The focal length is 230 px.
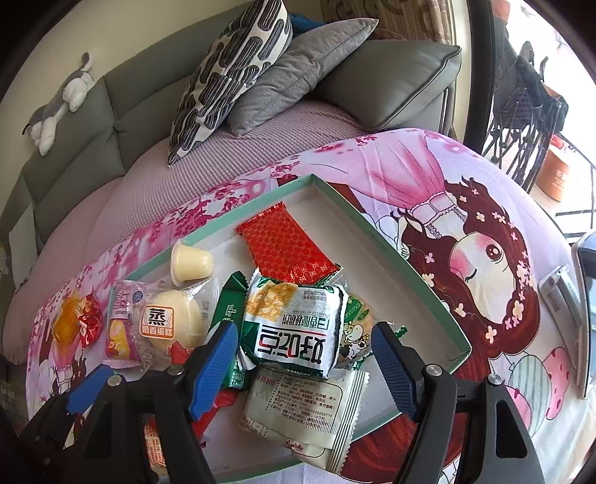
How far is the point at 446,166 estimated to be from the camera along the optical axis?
9.85 inches

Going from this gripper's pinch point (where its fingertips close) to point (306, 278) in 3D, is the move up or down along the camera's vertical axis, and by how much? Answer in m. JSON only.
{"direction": "up", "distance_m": 0.024}

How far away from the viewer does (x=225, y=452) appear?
4.92 inches

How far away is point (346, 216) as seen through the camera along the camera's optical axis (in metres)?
0.216

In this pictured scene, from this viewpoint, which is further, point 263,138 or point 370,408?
point 263,138

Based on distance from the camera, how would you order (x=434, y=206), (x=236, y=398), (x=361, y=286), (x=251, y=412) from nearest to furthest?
(x=251, y=412), (x=236, y=398), (x=361, y=286), (x=434, y=206)

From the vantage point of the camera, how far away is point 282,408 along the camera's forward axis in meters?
0.118

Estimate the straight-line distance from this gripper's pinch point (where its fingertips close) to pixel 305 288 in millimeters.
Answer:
22

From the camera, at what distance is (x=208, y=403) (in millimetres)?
70

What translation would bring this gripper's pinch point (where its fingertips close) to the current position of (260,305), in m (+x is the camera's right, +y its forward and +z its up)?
(-0.027, 0.009, 0.010)

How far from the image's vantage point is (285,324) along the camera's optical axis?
0.433 feet

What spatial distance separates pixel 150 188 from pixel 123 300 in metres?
0.309

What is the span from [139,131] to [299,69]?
2.300 feet

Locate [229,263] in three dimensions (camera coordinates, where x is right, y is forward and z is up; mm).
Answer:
(-76, 230, -1)

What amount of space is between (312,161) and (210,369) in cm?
29.4

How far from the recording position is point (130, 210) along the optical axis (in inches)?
14.58

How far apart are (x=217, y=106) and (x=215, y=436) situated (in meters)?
0.498

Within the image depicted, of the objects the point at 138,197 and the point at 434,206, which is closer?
the point at 434,206

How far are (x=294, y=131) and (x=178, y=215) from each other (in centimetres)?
25.4

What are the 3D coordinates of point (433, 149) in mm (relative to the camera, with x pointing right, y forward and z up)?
(201, 279, 175)

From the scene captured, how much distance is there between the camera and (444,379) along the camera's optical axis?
0.206 feet

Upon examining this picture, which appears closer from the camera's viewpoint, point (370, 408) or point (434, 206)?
point (370, 408)

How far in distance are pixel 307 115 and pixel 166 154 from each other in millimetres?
370

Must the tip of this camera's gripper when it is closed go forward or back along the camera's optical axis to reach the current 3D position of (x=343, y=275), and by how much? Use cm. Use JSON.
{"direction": "forward", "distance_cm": 6.0}

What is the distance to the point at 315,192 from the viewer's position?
0.254 meters

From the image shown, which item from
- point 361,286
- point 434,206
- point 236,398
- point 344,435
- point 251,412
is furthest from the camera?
point 434,206

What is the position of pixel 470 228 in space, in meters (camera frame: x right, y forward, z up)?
(0.174, 0.189, 0.036)
